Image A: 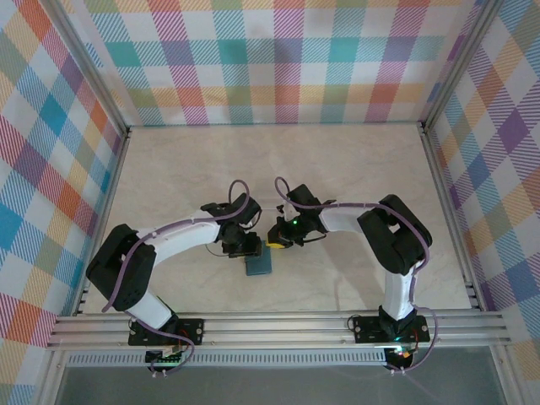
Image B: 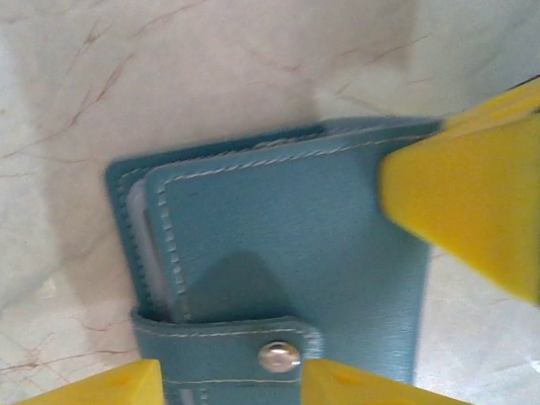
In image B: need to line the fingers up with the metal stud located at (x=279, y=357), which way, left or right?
right
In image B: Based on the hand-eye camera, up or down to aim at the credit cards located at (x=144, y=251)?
up
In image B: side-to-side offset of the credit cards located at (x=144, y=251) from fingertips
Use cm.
2.2 cm to the left
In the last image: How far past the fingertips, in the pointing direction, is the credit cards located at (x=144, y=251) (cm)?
1.9 cm
